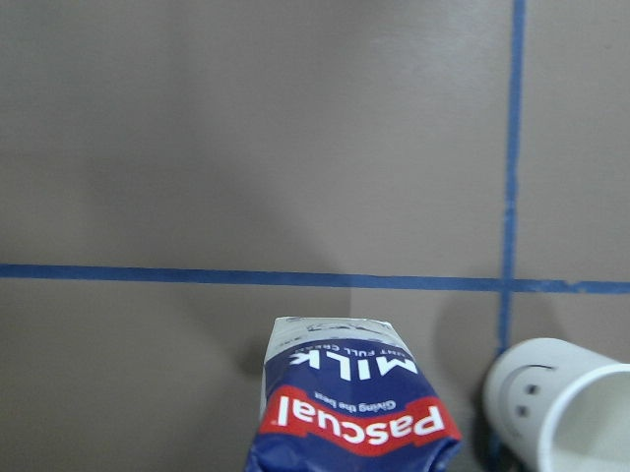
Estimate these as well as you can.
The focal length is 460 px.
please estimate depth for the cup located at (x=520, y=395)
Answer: 0.301 m
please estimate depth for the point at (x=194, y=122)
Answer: 0.328 m
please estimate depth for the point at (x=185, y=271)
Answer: 0.329 m
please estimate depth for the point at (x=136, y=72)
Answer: 0.323 m
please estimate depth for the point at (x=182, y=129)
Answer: 0.327 m
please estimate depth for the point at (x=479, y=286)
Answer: 0.348 m
